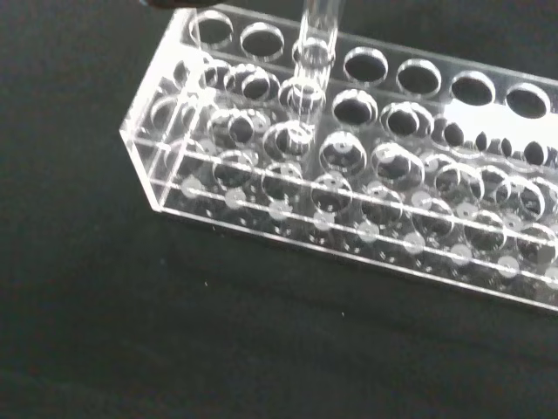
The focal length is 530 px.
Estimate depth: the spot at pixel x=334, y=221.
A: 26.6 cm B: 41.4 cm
A
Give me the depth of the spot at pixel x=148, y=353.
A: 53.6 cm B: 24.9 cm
B
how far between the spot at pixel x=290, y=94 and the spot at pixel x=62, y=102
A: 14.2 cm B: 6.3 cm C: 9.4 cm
A
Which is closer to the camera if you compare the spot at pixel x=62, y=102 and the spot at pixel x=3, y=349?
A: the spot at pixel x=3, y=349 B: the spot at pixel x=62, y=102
A
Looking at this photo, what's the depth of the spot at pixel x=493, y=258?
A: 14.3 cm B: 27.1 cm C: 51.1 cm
B
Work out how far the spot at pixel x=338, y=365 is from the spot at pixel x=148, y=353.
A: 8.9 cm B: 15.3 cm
A
